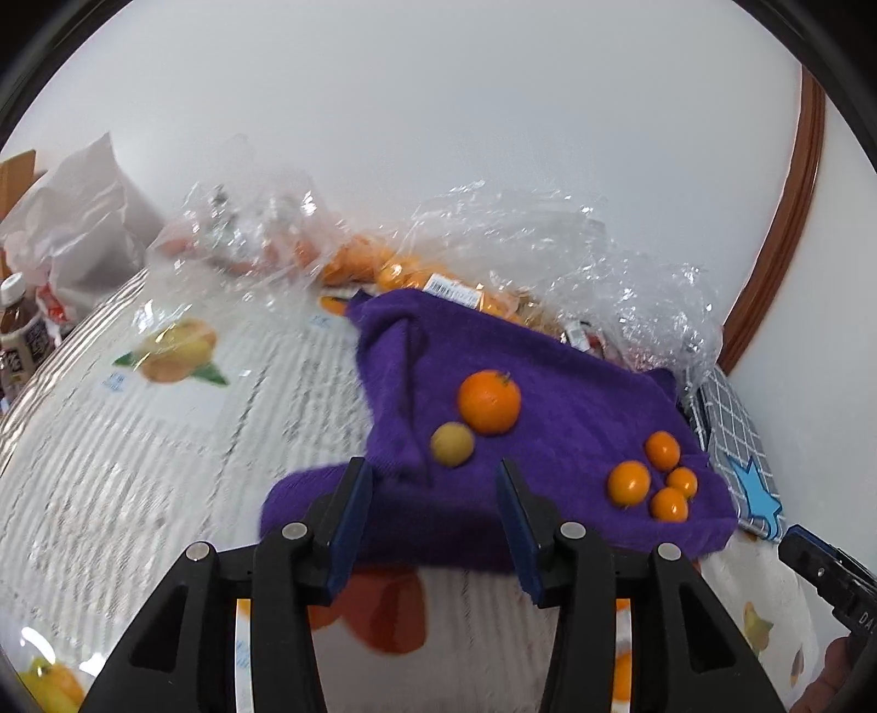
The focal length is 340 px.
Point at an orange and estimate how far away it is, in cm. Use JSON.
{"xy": [488, 397], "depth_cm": 20.9}
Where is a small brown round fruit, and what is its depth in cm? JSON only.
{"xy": [452, 444], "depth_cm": 18.4}
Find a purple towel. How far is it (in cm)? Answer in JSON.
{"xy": [589, 414], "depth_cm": 29.8}
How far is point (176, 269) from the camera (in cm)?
16.9
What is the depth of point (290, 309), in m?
0.257
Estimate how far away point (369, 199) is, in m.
0.367
